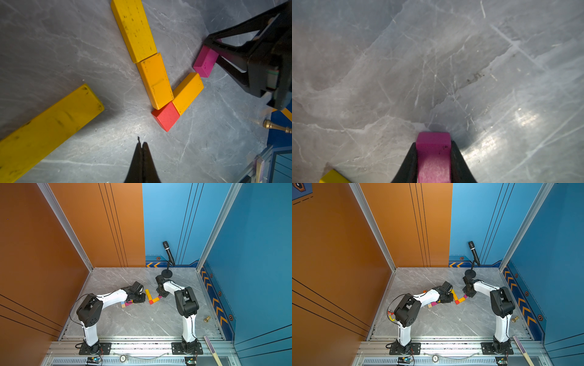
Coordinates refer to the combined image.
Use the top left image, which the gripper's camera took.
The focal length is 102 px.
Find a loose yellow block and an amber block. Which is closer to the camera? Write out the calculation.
Loose yellow block: at (47, 127), depth ≈ 8.4 cm
Amber block: at (155, 81), depth ≈ 12.4 cm
Depths: 8.4 < 12.4
Answer: loose yellow block
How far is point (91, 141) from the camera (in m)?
0.115
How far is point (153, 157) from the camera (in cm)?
15.8
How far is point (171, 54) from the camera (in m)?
0.147
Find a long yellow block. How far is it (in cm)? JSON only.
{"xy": [134, 28], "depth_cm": 10.6}
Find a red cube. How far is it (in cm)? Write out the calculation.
Pixel: (165, 116)
Opposite edges: (157, 122), (177, 111)
Apparent size = √((177 - 157)² + (122 - 111)²) = 23 px
Real size ≈ 3.3 cm
Distance from the camera = focal length · real size / apparent size = 102 · 3.3 / 23 = 14.6 cm
